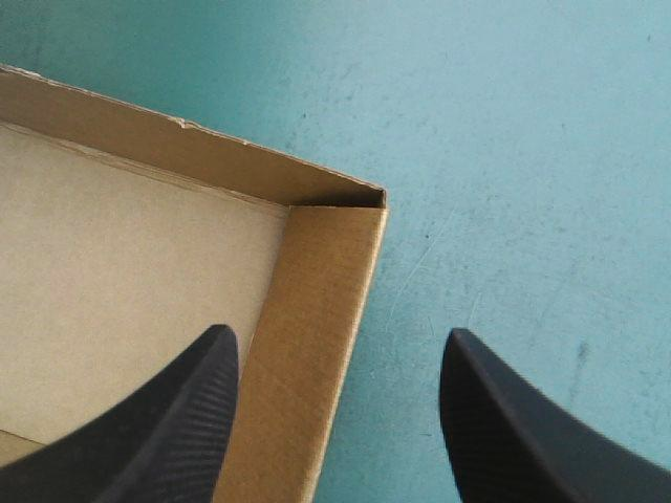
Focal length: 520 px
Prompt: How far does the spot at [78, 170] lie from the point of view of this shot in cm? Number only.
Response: 32.0

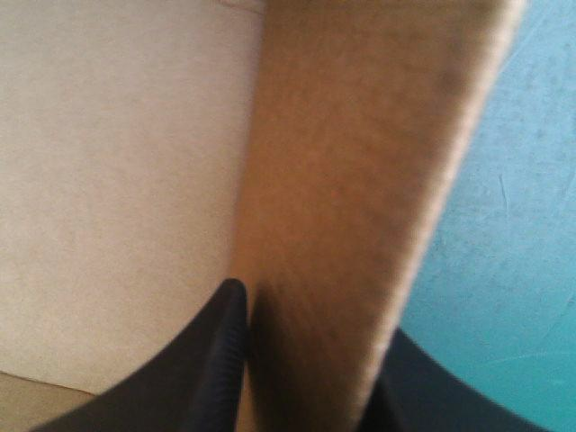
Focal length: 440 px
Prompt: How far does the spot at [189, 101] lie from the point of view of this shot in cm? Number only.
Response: 16.3

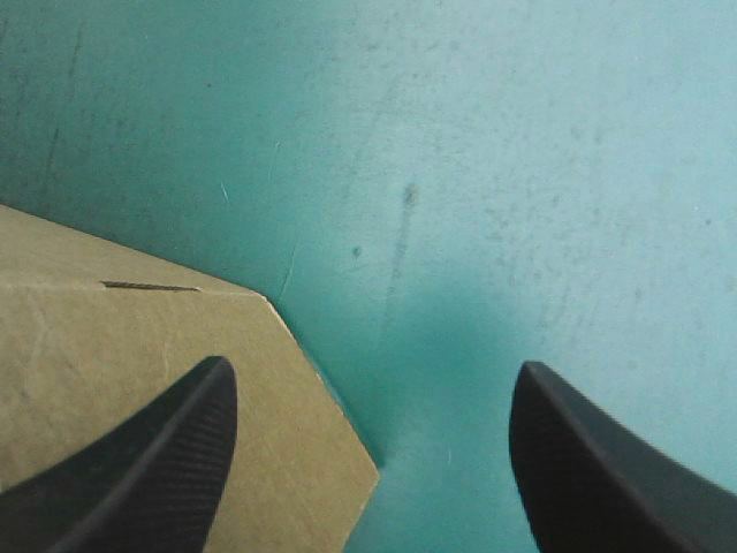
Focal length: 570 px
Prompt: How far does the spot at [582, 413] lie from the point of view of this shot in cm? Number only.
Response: 9.6

